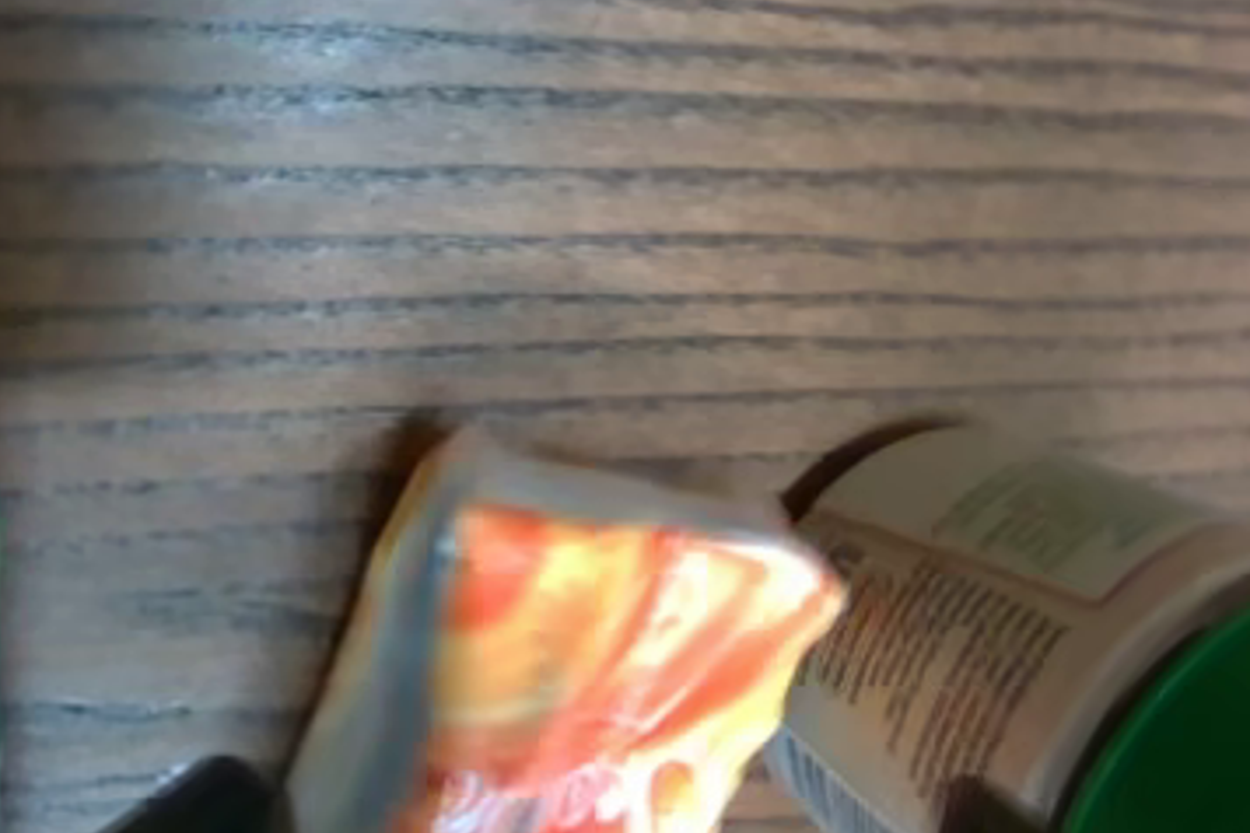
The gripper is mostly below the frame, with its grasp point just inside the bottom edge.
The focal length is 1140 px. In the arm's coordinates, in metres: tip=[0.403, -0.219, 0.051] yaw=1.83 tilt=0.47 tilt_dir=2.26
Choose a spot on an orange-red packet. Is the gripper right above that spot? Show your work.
Orange-red packet: at (589, 614)
Spot straight below the gripper: (478, 678)
Error right in the image ≈ 0.013 m
Error up in the image ≈ 0.004 m
Image right, in the arm's axes = (cos(yaw), sin(yaw)) = (cos(1.83), sin(1.83)) = (-0.256, 0.967)
Image up, in the arm's axes = (-sin(yaw), cos(yaw)) = (-0.967, -0.256)
Move = error right × image right + error up × image up = 0.013 × (-0.256, 0.967) + 0.004 × (-0.967, -0.256) = (-0.007, 0.012) m
Target = tip + move = (0.403, -0.219) + (-0.007, 0.012) = (0.396, -0.207) m
Distance to move = √((-0.007)² + 0.012²) = 0.014 m
Lined up (within 0.02 m)? 0.014 < 0.02, so yes
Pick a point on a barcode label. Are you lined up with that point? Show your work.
Barcode label: at (831, 803)
Spot straight below the gripper: (478, 678)
Error right in the image ≈ 0.049 m
Error up in the image ≈ -0.030 m
Image right, in the arm's axes = (cos(yaw), sin(yaw)) = (cos(1.83), sin(1.83)) = (-0.256, 0.967)
Image up, in the arm's axes = (-sin(yaw), cos(yaw)) = (-0.967, -0.256)
Move = error right × image right + error up × image up = 0.049 × (-0.256, 0.967) + (-0.030) × (-0.967, -0.256) = (0.016, 0.055) m
Target = tip + move = (0.403, -0.219) + (0.016, 0.055) = (0.419, -0.164) m
Distance to move = √(0.016² + 0.055²) = 0.057 m
Lined up (within 0.02 m)? 0.057 ≥ 0.02, so no
